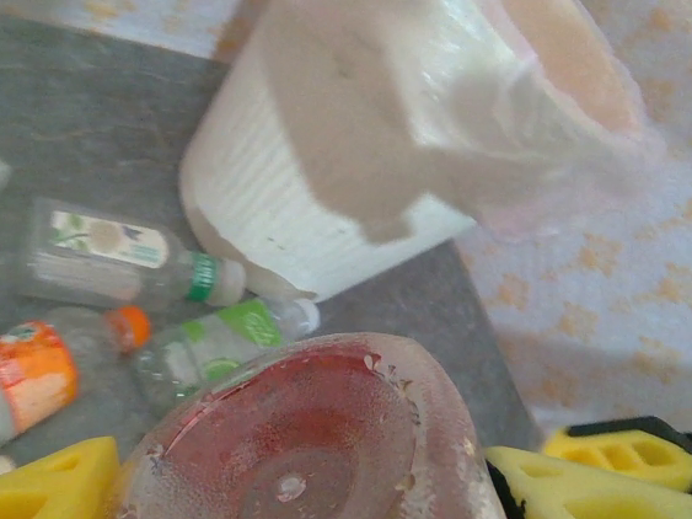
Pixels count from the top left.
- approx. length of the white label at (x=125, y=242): 3.0 inches
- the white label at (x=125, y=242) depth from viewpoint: 13.3 inches
